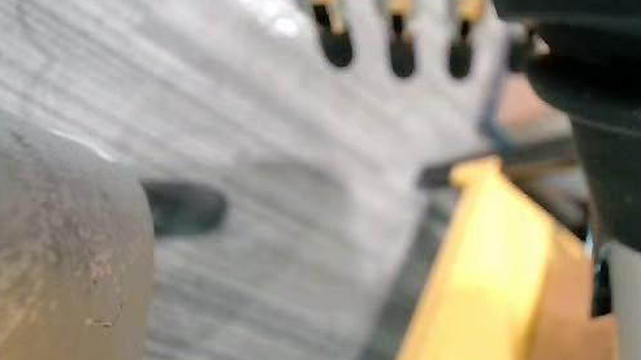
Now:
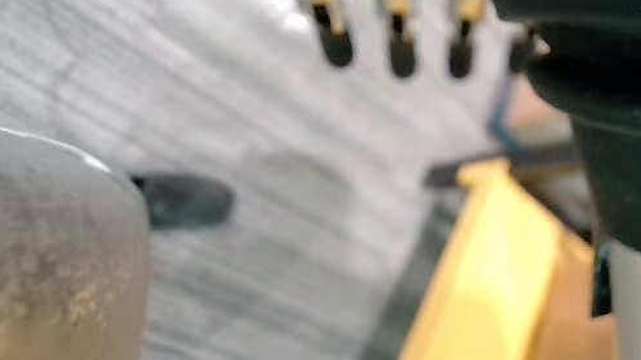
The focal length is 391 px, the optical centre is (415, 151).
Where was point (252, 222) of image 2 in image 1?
[246, 228]
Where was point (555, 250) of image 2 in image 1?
[548, 247]
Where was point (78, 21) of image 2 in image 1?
[65, 30]
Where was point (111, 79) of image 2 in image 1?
[99, 88]
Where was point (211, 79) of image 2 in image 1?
[201, 86]
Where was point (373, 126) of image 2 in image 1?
[365, 128]
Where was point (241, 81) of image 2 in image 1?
[231, 86]
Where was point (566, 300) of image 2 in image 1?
[559, 296]
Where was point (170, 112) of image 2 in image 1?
[161, 119]
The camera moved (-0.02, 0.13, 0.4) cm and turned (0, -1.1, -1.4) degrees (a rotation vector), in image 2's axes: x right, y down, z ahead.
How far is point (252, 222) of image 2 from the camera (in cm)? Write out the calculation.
In image 1: (246, 228)
Lens distortion: small
With the camera's turn undone = (246, 228) rotated by (0, 1.1, 1.4) degrees = (253, 223)
Disparity in x = 253 - 252 = 1 px, too small to triangulate
Depth by eye ≈ 53.0 cm
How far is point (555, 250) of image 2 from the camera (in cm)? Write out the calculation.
In image 1: (548, 247)
Lens distortion: small
With the camera's turn undone = (548, 247) rotated by (0, 1.1, 1.4) degrees = (554, 251)
Disparity in x = 554 - 555 = -1 px, too small to triangulate
Depth by eye ≈ 53.2 cm
